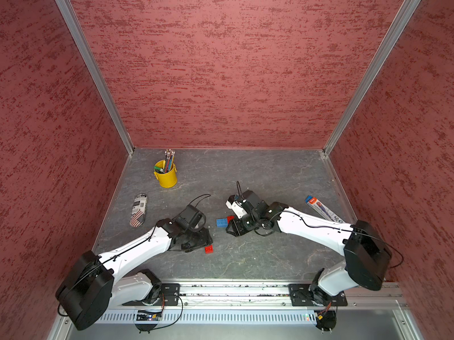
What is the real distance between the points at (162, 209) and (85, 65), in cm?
69.8
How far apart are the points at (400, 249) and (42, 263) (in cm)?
124.1
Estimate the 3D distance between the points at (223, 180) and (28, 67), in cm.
83.9
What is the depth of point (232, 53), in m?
0.837
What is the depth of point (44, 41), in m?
0.656
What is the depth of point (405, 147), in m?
0.749
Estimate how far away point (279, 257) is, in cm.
84.6
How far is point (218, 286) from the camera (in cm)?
78.8
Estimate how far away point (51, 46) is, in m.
0.682
